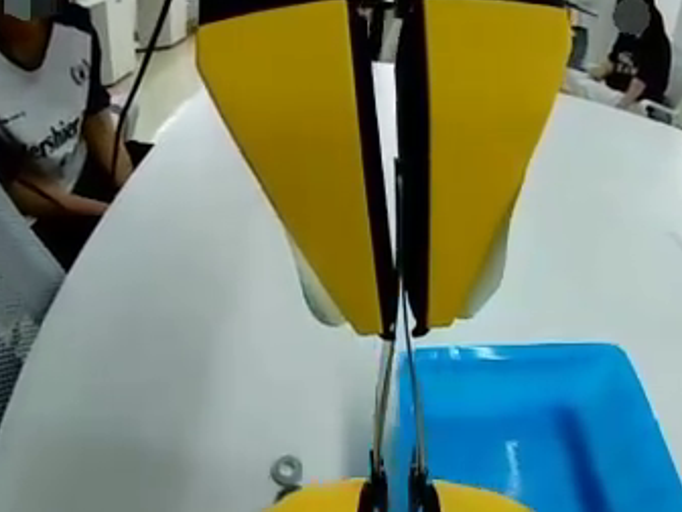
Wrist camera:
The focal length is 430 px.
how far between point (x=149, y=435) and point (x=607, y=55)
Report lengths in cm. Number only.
253.6

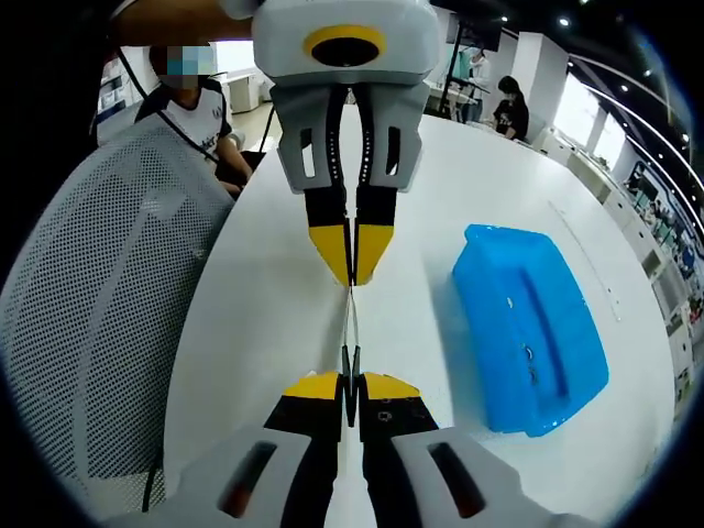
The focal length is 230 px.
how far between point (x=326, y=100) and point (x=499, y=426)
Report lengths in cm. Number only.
22.7

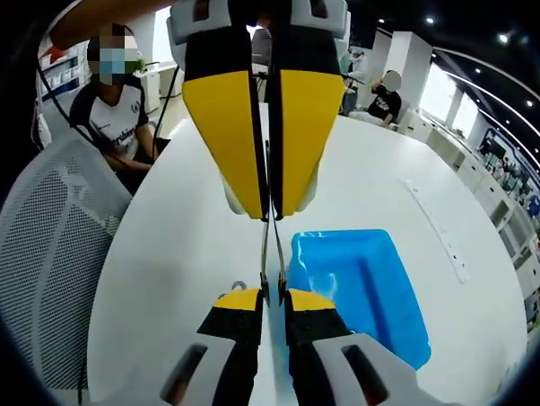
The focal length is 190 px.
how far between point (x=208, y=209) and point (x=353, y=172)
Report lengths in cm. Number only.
30.6

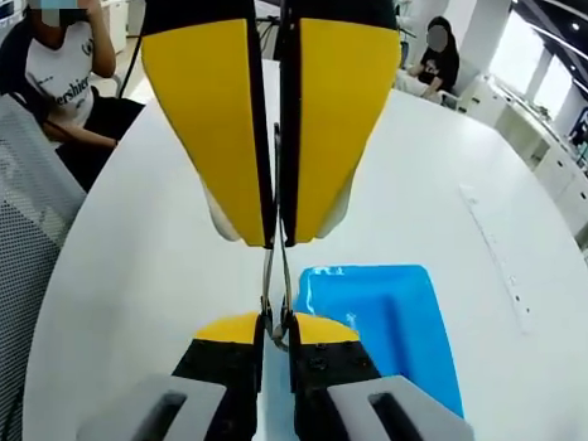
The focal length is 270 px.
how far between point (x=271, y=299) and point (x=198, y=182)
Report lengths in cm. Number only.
16.3

